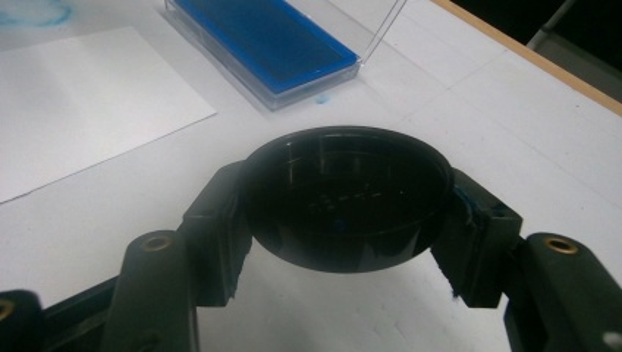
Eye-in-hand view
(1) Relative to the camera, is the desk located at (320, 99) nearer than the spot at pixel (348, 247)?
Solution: No
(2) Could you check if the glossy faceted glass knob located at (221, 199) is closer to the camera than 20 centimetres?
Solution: No glossy faceted glass knob in this image
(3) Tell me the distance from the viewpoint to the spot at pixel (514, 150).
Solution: 24.5 centimetres
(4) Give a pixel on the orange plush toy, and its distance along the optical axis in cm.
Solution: Can't see any orange plush toy
